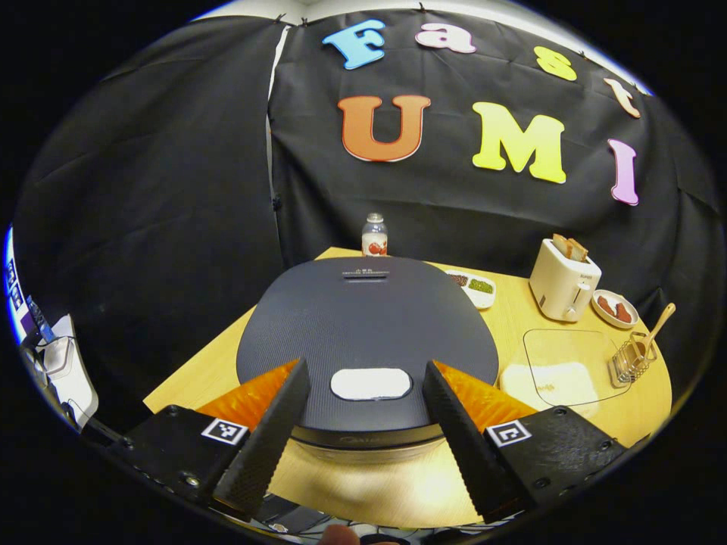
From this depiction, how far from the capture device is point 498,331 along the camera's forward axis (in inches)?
16.23

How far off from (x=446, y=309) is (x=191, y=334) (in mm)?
859

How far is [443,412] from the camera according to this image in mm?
104

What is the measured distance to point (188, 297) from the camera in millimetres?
653

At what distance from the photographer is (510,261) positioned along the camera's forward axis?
2.378ft

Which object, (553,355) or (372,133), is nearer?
(553,355)

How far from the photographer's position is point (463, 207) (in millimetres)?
705

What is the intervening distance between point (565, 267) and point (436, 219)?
1.492 feet

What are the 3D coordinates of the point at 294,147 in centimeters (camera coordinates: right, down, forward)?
(-26.8, -53.1, 77.3)

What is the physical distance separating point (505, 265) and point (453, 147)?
19.07 inches

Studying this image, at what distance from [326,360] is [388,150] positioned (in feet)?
2.51

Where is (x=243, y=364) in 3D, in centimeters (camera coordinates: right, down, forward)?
(-9.4, 8.0, 15.9)

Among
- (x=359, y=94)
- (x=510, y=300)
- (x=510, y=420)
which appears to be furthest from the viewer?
(x=359, y=94)

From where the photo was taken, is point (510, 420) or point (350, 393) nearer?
point (510, 420)

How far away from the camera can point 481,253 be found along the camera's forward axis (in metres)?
0.75

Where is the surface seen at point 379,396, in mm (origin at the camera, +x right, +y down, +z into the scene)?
(9, 92, 138)

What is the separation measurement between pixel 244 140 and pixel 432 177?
0.69m

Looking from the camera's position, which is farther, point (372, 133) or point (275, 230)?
point (275, 230)

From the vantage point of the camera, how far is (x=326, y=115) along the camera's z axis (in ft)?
2.28

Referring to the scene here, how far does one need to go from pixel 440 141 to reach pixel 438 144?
0.02 m

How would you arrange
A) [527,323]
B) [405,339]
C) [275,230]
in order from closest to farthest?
[405,339] → [527,323] → [275,230]

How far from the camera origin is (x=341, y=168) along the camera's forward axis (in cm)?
77.0

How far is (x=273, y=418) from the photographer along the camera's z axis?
0.284ft
